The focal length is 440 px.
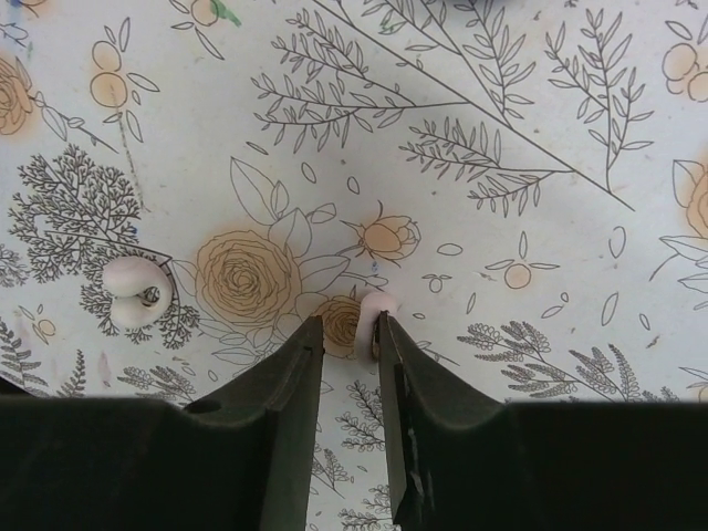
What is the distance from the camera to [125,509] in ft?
0.10

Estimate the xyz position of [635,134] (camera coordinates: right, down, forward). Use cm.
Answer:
(8.6, -4.2, 13.2)

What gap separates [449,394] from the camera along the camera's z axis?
0.266 ft

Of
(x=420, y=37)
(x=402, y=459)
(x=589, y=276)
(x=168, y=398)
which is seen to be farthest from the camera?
(x=168, y=398)

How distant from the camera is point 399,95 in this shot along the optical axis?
13.4cm

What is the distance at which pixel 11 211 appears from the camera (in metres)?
0.16

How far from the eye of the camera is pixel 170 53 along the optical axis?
136 millimetres

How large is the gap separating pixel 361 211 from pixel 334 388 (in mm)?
73

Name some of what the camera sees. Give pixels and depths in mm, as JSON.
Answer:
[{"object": "pale pinkish-white earbud", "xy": [373, 313], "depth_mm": 161}]

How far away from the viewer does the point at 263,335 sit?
0.17 m

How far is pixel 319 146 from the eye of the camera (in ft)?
0.47

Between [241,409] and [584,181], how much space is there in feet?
0.41

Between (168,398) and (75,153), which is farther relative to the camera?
(168,398)

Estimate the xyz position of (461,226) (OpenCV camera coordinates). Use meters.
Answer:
(0.036, -0.015, 0.147)

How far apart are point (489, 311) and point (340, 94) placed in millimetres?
90

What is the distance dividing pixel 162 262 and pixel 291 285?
50mm

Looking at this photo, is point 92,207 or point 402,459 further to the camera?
point 92,207

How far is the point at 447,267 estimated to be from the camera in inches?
6.00
